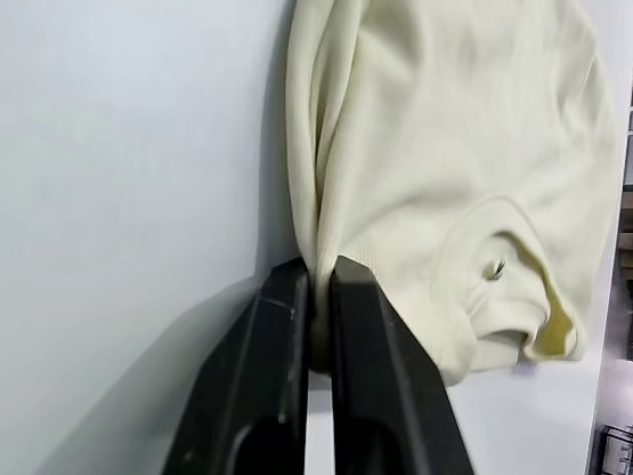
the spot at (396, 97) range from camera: 10.3 centimetres
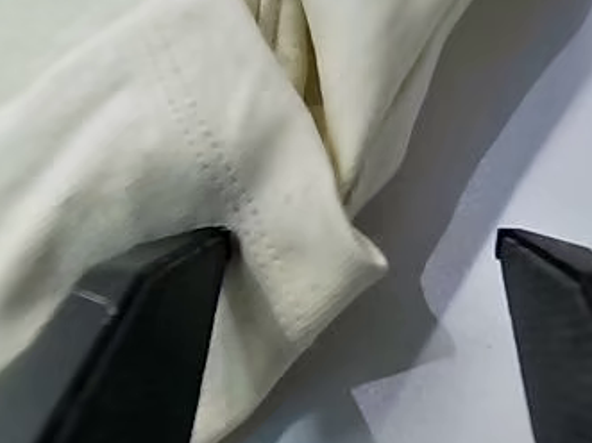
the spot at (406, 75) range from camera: 9.7 centimetres
